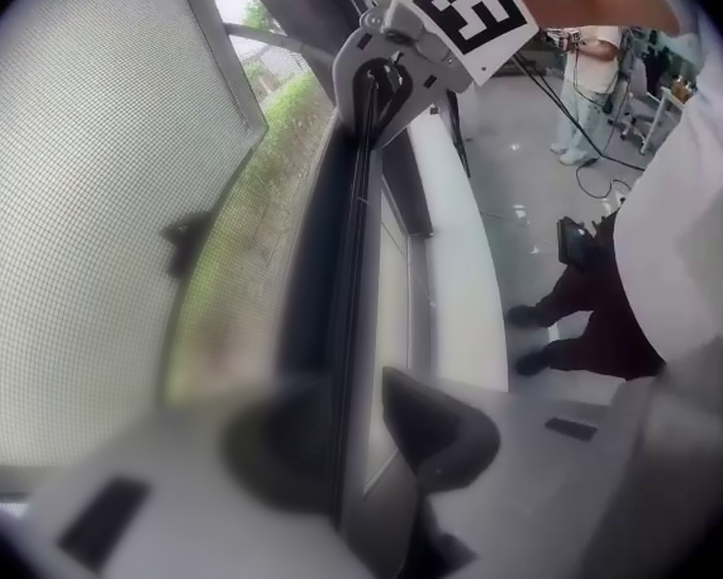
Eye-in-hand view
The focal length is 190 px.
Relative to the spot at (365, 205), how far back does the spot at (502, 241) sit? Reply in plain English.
904 millimeters.
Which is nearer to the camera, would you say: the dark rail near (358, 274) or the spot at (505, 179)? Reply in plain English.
The dark rail near (358, 274) is nearer the lens.
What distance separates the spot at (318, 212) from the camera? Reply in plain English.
Its depth is about 121 millimeters.
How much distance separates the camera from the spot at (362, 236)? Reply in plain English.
Estimated at 145 millimeters.
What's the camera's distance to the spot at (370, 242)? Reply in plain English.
Depth: 148 millimeters.
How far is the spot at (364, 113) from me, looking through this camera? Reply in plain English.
150 millimeters.
